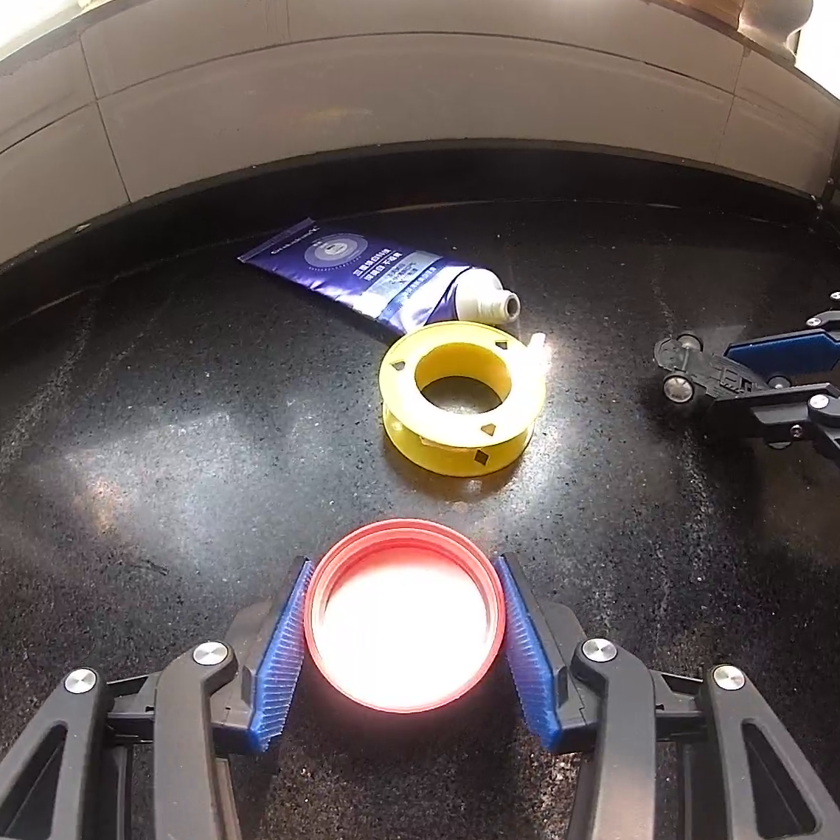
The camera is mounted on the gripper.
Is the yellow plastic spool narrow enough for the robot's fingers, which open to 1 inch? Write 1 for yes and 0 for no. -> 0
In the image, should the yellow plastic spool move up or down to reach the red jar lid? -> Down
